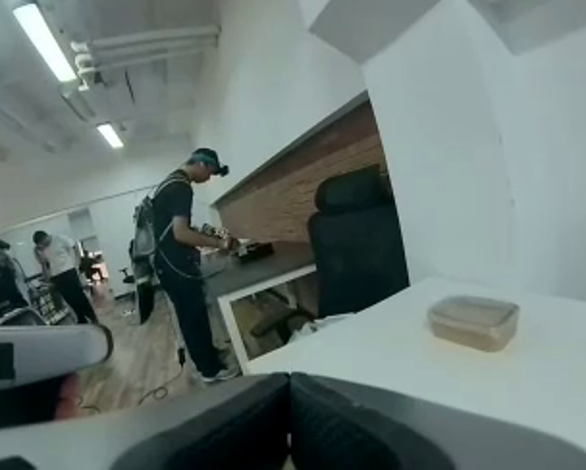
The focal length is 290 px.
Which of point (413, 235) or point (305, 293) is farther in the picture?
point (305, 293)

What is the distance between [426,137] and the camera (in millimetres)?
734

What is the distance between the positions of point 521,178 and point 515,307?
0.308m

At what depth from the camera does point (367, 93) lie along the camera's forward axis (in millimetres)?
1013

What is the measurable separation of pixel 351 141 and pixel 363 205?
0.377m

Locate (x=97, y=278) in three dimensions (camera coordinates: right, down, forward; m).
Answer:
(-3.381, 0.757, 4.443)

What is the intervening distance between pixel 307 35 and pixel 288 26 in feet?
0.711

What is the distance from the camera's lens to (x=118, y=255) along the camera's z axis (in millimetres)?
4511

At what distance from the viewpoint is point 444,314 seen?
51.5 centimetres

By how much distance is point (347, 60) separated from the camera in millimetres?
1012

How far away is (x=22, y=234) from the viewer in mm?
3934

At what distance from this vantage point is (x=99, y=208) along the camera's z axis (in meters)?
4.354

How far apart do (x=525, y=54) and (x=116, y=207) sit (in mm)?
5278

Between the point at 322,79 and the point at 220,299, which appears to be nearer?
the point at 322,79

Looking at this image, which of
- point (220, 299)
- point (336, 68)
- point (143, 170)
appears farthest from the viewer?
point (143, 170)

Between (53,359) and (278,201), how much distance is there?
242.9 cm

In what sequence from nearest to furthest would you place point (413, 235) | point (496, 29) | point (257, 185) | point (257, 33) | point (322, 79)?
point (496, 29)
point (413, 235)
point (322, 79)
point (257, 33)
point (257, 185)

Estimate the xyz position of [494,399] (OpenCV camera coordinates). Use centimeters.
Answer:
(28.4, 23.2, 33.2)

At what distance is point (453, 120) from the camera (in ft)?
2.100

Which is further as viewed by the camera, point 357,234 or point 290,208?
point 290,208

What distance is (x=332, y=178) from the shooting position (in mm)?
1283

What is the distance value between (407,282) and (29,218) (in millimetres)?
5755

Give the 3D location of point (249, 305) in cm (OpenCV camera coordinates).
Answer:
(-52.2, 85.1, 342.9)
